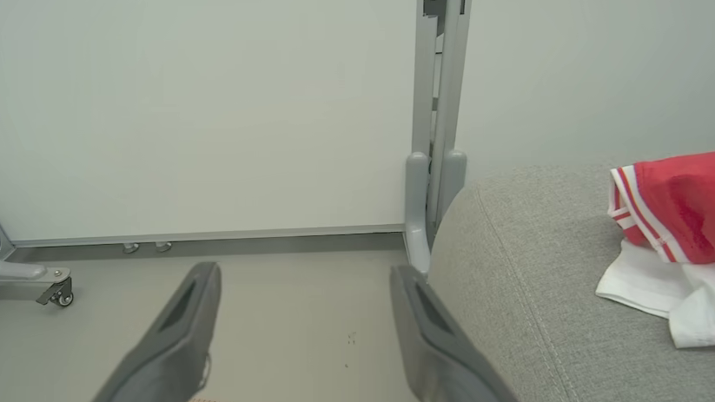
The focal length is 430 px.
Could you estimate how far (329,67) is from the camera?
76.8 cm

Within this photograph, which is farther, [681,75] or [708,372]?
[681,75]

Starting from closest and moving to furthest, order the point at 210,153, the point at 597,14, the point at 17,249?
the point at 597,14, the point at 210,153, the point at 17,249

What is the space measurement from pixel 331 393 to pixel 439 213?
41.8 cm

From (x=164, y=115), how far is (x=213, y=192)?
182mm

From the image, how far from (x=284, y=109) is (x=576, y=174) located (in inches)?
19.46

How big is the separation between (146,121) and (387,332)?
0.61m

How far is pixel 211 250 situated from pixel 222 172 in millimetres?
241

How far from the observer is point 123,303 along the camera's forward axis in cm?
84.6

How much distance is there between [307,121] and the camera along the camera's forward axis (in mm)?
813

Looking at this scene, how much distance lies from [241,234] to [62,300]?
41.9cm

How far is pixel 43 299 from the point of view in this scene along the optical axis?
0.79 metres

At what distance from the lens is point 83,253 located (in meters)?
1.01

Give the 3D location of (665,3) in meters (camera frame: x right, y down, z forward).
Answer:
(0.464, -0.299, 0.739)

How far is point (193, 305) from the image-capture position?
8.8cm

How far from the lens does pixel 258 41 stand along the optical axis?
2.423 ft

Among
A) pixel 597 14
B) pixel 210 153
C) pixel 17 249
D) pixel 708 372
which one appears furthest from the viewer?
pixel 17 249

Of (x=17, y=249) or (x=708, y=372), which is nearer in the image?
(x=708, y=372)

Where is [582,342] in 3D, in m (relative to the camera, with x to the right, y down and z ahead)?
(0.158, 0.101, 0.321)

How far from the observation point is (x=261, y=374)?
69.0 cm

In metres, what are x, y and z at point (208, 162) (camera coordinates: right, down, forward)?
(-0.303, -0.079, 0.843)

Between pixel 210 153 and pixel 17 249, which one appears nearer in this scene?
pixel 210 153

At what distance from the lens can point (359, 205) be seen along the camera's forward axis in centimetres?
90.6
